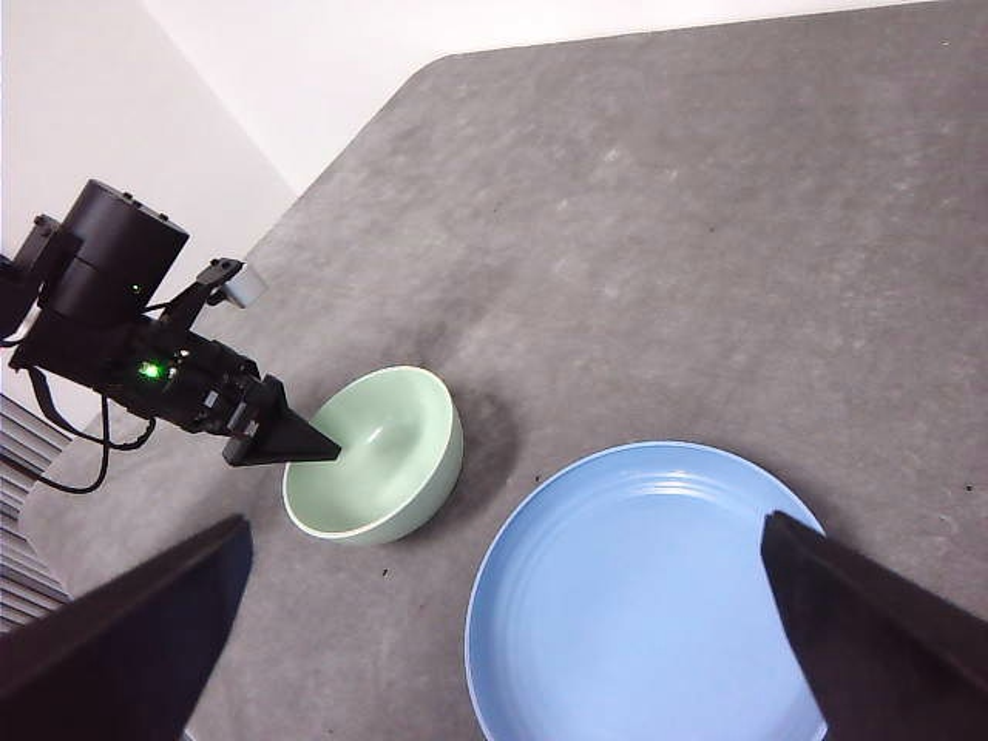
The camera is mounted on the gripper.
forward distance from the fingertips along the approach axis to the plate seen at (649, 604)	20.0 centimetres
gripper advance to level with the bowl seen at (388, 448)	37.3 centimetres
required lateral move for the plate seen at (649, 604)	right
Aim at the plate seen at (649, 604) image vertical direction	down
